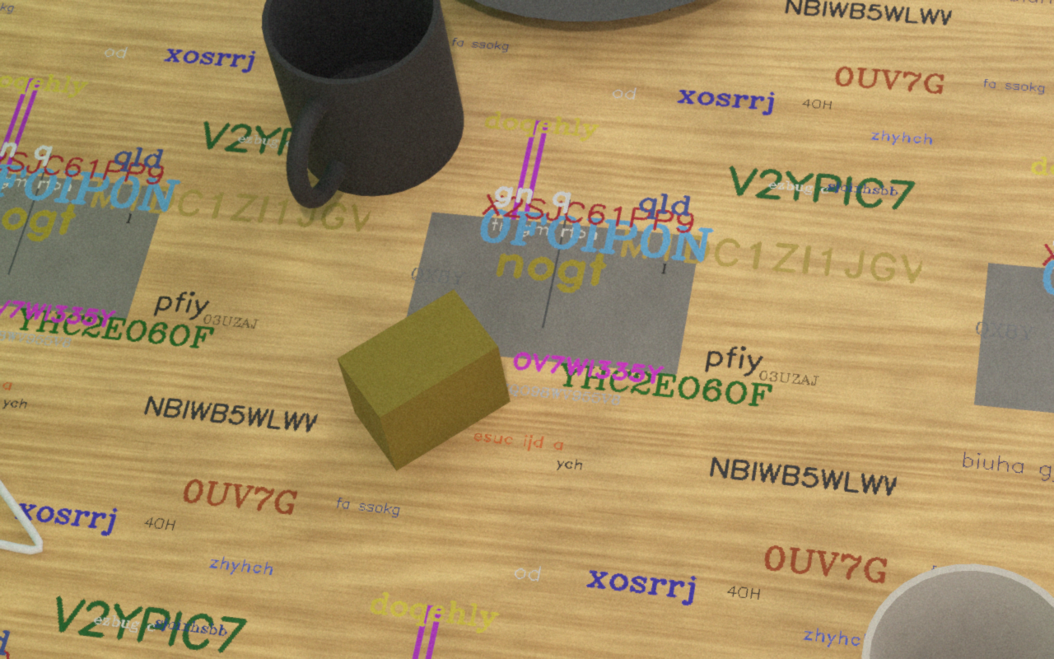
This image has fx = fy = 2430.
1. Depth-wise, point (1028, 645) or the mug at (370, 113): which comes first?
point (1028, 645)
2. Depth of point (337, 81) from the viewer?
roughly 112.4 centimeters
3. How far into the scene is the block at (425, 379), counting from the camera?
roughly 108.1 centimeters
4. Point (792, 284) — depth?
roughly 114.5 centimeters
